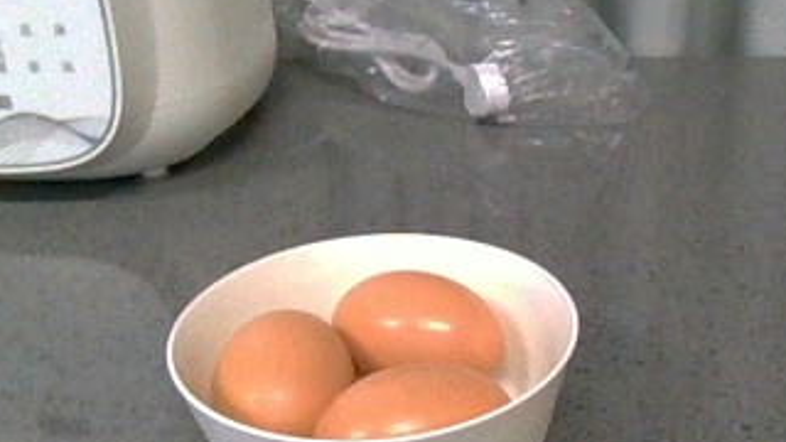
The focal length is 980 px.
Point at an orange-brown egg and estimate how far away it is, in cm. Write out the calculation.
Pixel: (396, 320)
Opposite edges: (335, 320), (499, 323)
Apparent span = √((499 - 335)² + (323 - 320)²) = 164 px
Real span ≈ 5.2 cm
Depth = focal length × real span / apparent span = 980 × 5.2 / 164 = 31.1 cm
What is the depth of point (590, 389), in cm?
33.6
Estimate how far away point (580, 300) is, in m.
0.391
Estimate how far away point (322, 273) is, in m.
0.325
